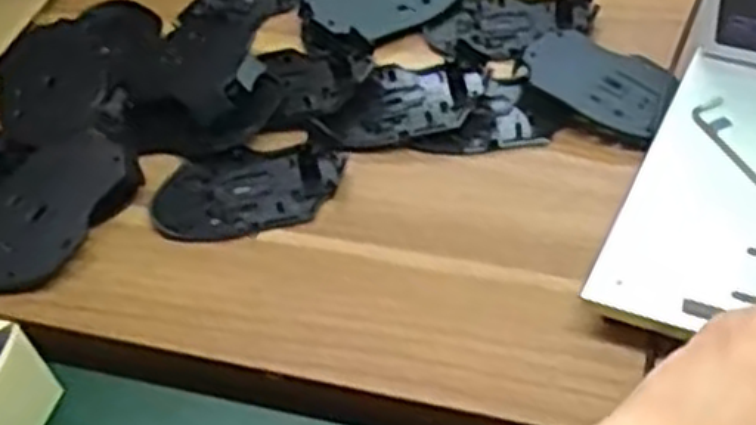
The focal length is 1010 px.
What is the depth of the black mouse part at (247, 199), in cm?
61.3
